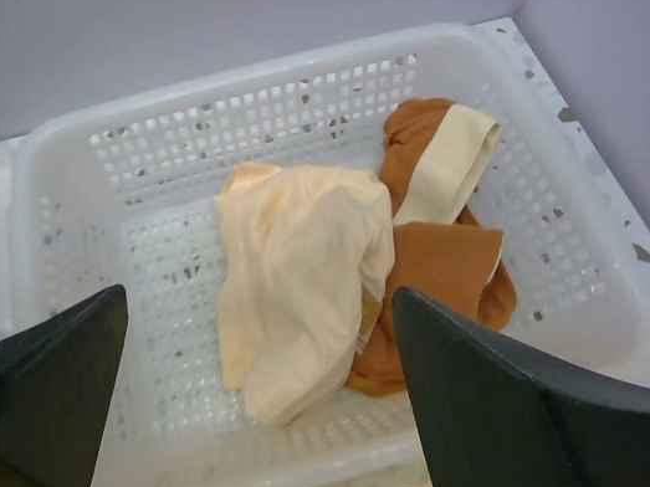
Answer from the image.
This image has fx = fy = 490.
Query: Compared with the left side of the image, does the right side show more or less of the white basket at 165,139?
Result: less
Query: With x growing to the right, is centre_x minus the rust-orange cloth at 439,263's x greater than zero?
Result: no
